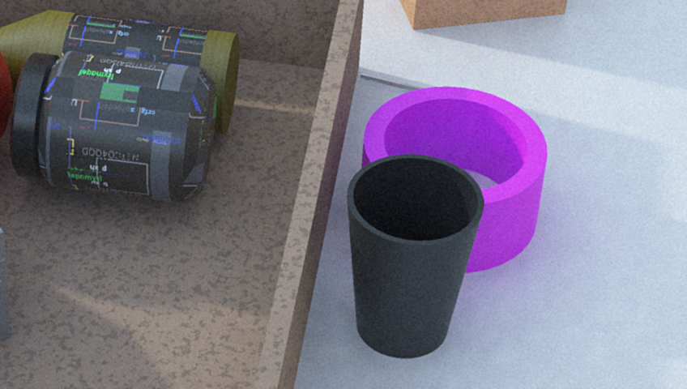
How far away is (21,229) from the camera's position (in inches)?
43.04

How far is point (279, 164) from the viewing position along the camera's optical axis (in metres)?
1.15

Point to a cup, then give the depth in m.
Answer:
(407, 271), 0.993 m

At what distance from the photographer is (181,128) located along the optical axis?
1.06 meters

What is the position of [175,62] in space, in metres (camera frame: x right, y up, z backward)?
(-0.091, 0.071, -1.125)

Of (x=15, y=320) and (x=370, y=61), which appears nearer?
(x=15, y=320)

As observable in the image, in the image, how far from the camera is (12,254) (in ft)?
3.54

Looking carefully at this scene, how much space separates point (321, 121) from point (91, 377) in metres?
0.17

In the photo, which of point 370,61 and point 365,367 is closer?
point 365,367

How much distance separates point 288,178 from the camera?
1.14 m

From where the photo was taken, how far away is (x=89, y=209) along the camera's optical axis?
3.636 ft

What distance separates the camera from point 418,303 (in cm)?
101.1

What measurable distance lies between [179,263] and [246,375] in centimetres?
8.7

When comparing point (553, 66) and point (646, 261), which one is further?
point (553, 66)

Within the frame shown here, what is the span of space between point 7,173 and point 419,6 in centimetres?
27.2

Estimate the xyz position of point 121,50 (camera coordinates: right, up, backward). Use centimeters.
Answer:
(-12.0, 7.8, -112.8)

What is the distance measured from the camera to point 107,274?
107.2 cm

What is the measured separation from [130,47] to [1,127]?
0.275 ft
